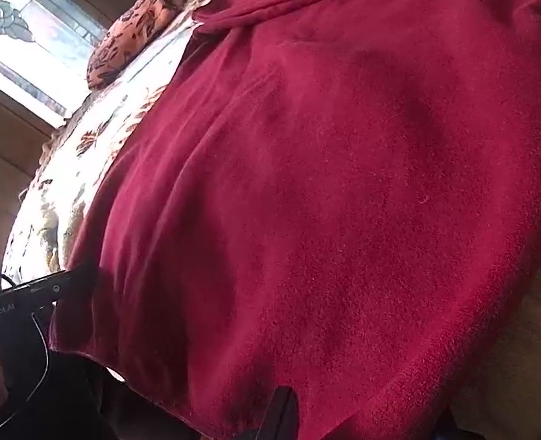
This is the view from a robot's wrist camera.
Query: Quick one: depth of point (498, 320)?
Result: about 9.4 cm
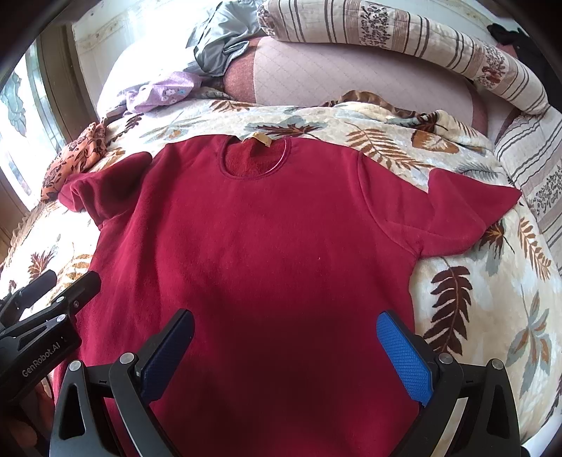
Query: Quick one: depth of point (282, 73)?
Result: about 40.0 cm
